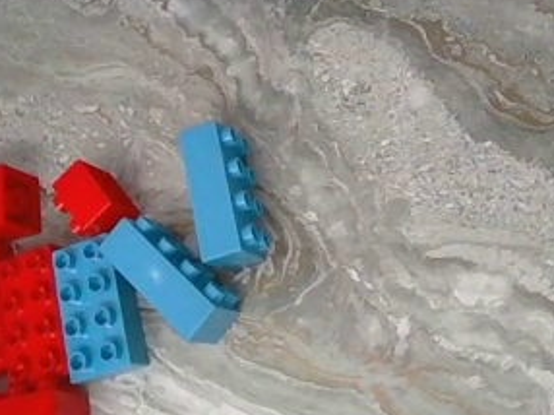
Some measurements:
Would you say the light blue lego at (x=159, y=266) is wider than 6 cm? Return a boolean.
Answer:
false
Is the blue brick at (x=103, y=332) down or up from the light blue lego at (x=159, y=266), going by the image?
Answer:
down
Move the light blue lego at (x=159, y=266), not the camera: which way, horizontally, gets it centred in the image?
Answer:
right
